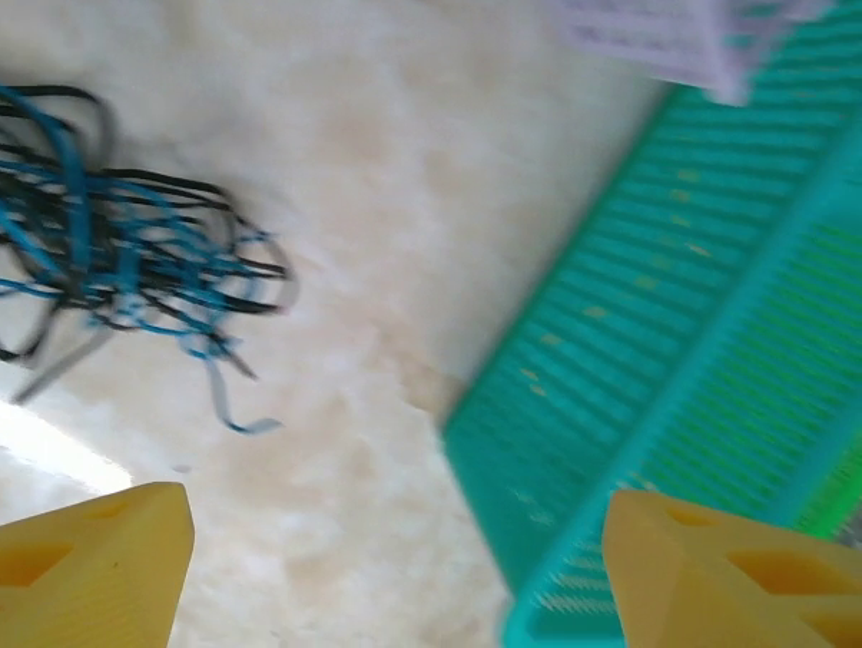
### How far left or right should I steer the arm to line up with the teal basket located at <682, 360>? Answer in meters. Digits only. Use signs: + is right.
0.103

### lateral/vertical alignment correction for the lavender perforated plastic basket located at <705, 20>
Answer in meters. Digits only. Count right and up as positive.
0.087, 0.076

### Where along the depth axis is the teal basket located at <682, 360>, counting from the camera? Answer in meters. Digits only.
0.203

### What advance is still needed to bring the fingertips level with the lavender perforated plastic basket located at <705, 20>? Answer in meters. Digits only.
0.111

